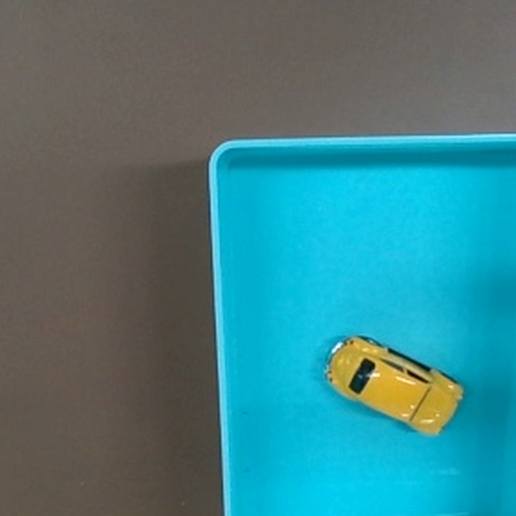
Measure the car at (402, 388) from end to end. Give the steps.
True size ~ 10.7 cm
Edges: (330, 355), (455, 413)
Apparent size = sqrt((455 - 330)**2 + (413 - 355)**2) = 138 px
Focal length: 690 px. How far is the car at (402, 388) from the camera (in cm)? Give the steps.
Distance = focal length * true size / apparent size = 690 * 10.7 / 138 = 53.5 cm
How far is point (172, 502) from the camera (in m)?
0.561
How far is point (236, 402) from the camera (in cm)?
54.2
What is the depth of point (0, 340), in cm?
51.5
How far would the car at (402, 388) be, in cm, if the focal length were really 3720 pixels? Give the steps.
Distance = focal length * true size / apparent size = 3720 * 10.7 / 138 = 288.4 cm
